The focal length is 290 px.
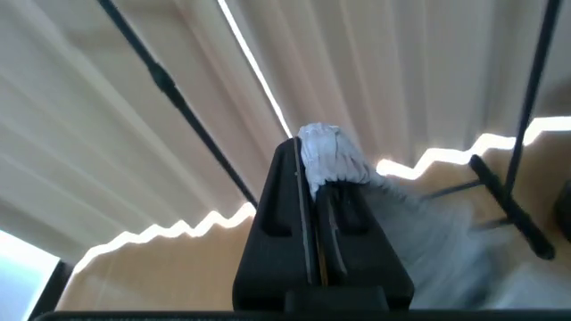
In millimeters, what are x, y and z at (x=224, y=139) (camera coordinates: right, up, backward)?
(-206, 68, -1042)

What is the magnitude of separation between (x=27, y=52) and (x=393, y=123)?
1.12 metres

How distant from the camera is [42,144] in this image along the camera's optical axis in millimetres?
1024

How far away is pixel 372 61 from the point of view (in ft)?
2.84

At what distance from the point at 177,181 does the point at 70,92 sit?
0.49m

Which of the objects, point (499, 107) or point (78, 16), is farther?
point (499, 107)

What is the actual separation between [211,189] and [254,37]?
0.69 m

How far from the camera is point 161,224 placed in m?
1.42

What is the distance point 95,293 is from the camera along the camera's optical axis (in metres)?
1.43

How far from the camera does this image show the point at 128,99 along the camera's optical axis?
0.90m

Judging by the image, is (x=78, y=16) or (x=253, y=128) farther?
(x=253, y=128)

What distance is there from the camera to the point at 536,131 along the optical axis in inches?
42.49

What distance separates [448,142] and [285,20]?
771 millimetres

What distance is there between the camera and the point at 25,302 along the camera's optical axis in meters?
1.38

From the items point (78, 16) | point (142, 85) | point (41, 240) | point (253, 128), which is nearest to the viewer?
point (78, 16)

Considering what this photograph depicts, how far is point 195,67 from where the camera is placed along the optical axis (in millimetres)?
861

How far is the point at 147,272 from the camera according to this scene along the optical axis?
1.39 m

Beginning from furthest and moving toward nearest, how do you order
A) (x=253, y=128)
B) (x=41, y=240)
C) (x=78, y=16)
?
(x=41, y=240)
(x=253, y=128)
(x=78, y=16)

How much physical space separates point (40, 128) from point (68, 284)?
1006mm

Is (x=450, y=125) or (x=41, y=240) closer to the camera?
(x=450, y=125)

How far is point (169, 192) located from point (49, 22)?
0.71 metres

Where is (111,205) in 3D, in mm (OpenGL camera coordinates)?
(-758, -209, -1303)

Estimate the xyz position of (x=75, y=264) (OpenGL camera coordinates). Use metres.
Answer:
(-1.138, -0.583, -1.607)
